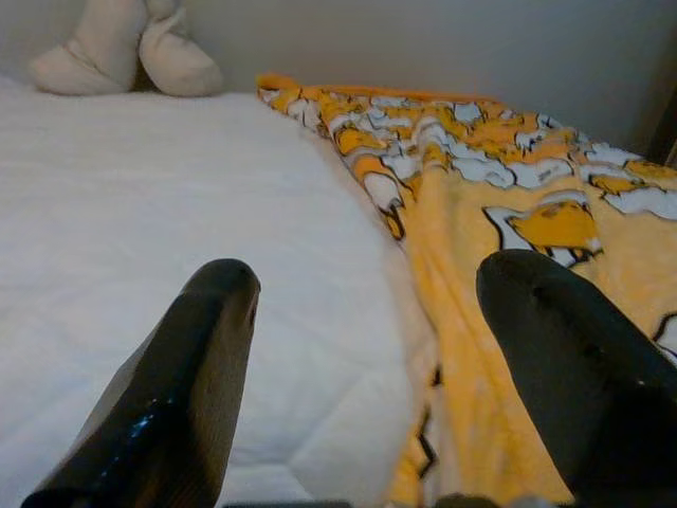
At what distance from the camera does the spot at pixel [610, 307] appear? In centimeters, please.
7.3 centimeters
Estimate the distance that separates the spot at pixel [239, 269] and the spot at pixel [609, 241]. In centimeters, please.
50.3 centimeters
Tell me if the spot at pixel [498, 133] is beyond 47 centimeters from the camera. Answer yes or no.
yes
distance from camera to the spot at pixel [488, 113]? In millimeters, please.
1116 millimeters
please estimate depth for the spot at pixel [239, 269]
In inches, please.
3.7 inches
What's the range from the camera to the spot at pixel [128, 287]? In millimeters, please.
384 millimeters
